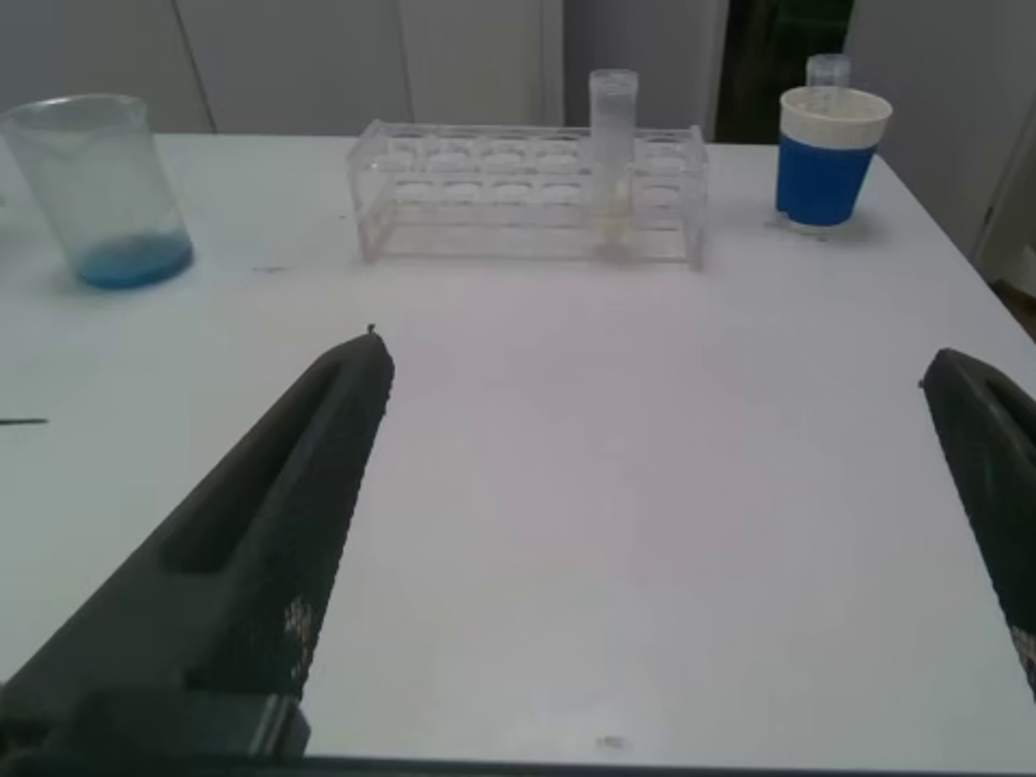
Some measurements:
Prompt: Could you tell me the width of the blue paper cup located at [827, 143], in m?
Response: 0.064 m

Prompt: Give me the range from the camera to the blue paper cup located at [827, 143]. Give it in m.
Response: 0.488 m

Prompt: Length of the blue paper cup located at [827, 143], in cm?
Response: 9.7 cm

